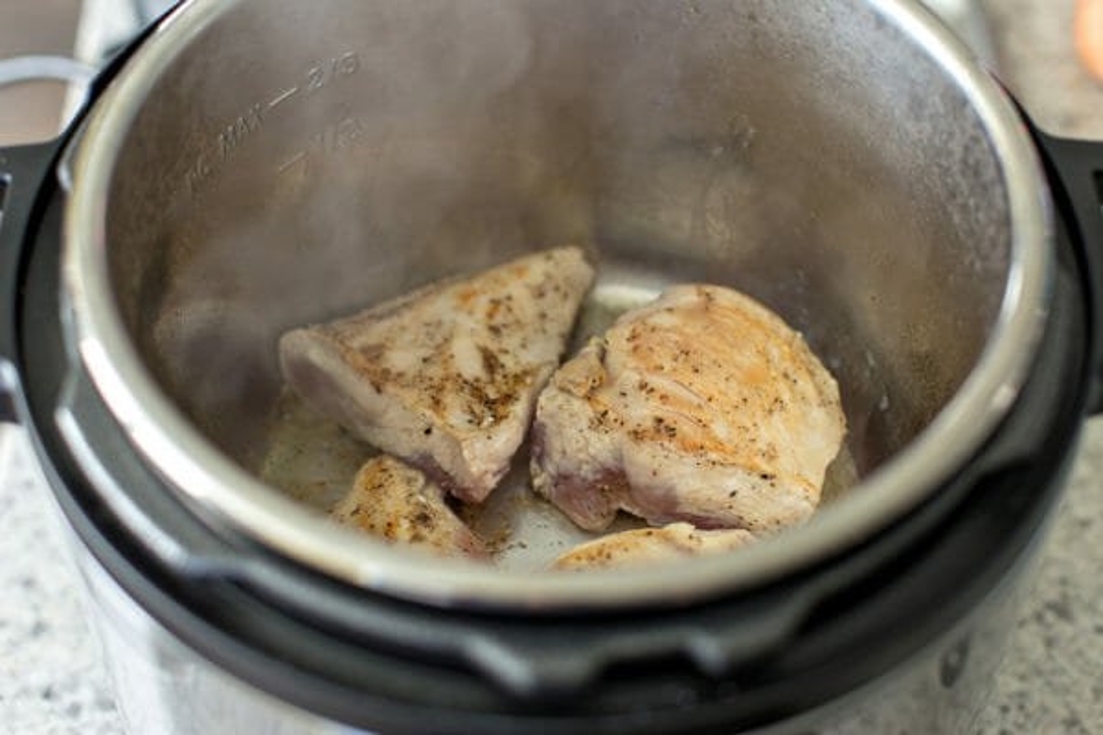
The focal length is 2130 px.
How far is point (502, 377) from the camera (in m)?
0.69
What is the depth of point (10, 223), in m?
0.57
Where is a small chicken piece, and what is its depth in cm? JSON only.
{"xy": [690, 418], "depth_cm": 65.8}
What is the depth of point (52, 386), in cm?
54.9
